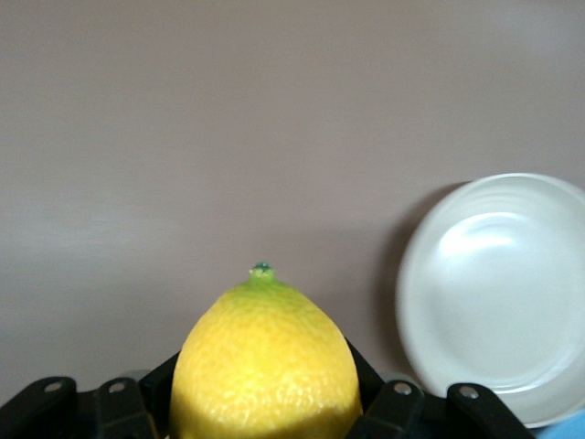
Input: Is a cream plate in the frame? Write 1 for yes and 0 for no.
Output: 1
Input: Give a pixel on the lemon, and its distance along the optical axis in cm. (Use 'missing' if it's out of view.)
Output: (266,358), 10 cm
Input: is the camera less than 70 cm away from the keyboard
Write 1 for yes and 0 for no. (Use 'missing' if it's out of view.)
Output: missing
